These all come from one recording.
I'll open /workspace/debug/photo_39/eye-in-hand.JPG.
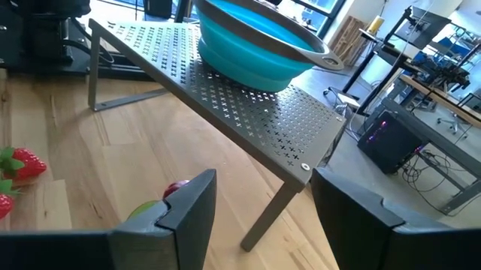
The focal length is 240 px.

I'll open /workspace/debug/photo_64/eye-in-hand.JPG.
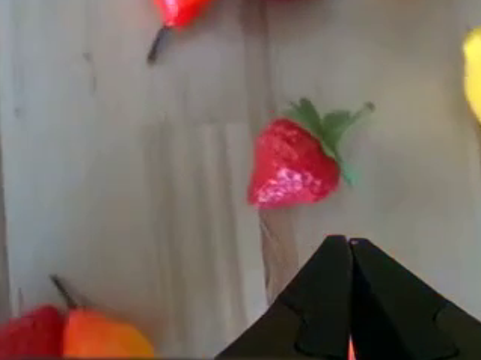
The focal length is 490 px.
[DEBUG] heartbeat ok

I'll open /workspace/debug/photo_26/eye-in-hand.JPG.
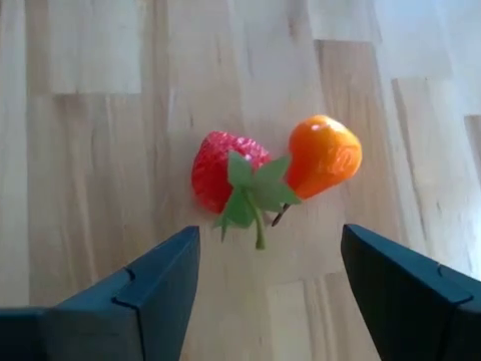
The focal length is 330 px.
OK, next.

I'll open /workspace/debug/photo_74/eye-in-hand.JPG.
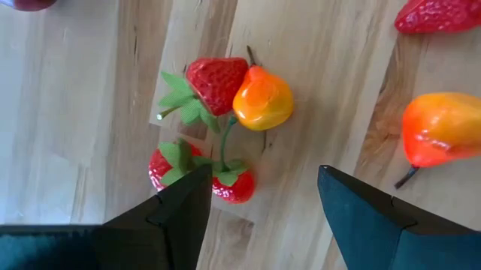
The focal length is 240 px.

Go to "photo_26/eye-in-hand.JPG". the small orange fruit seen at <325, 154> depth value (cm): 12.9
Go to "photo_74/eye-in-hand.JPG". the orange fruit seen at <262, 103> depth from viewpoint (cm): 11.3
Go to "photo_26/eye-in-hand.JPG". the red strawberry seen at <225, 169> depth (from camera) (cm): 11.5
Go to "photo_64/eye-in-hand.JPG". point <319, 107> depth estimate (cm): 18.9
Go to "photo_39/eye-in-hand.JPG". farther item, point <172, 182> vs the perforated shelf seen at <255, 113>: point <172, 182>
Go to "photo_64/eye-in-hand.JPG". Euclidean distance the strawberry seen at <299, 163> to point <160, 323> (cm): 7.7
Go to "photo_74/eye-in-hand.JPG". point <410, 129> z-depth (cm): 10.6
